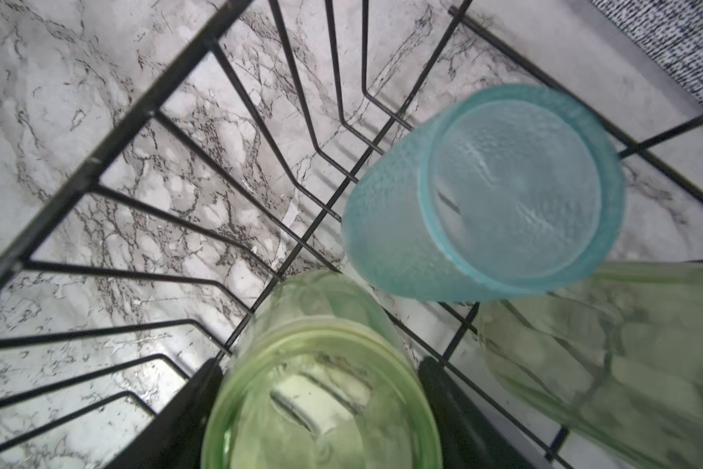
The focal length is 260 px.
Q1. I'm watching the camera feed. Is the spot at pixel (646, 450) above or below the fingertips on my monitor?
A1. below

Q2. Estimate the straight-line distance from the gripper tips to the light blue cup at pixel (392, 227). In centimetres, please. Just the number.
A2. 5.7

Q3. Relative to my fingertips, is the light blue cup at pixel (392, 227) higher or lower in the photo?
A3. higher

